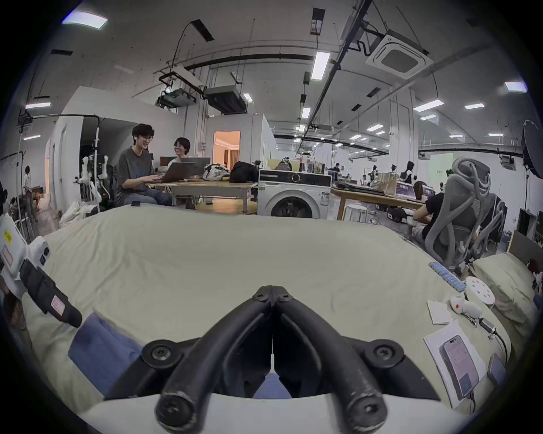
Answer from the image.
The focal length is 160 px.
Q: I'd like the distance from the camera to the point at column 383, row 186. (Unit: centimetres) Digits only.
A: 119
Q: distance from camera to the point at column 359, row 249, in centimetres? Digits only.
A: 59
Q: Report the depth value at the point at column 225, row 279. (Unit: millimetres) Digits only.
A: 376
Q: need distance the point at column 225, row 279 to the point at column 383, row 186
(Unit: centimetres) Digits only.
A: 145
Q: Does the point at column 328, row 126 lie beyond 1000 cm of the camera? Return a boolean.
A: false
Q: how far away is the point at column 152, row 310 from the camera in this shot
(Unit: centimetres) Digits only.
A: 23
